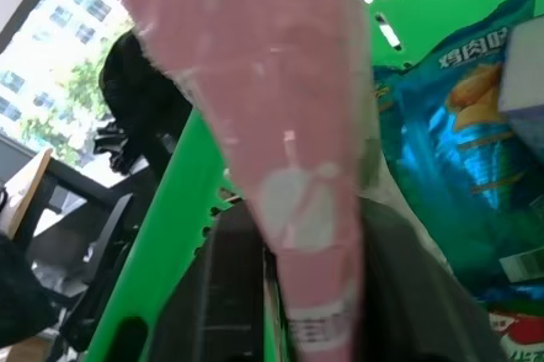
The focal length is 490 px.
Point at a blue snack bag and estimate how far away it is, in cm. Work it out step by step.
Position in the image: (476, 187)
Edge pixels: (451, 35), (506, 293)
Size in pixels = √((506 - 451)² + (293 - 35)²) = 264 px
Actual size ≈ 12.3 cm
Distance = focal length · actual size / size in pixels = 490 · 12.3 / 264 = 22.8 cm
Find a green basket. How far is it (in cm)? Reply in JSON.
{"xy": [405, 21], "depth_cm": 29.4}
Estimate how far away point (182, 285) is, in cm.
6.8
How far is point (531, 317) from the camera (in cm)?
19.7
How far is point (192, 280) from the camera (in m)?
0.067
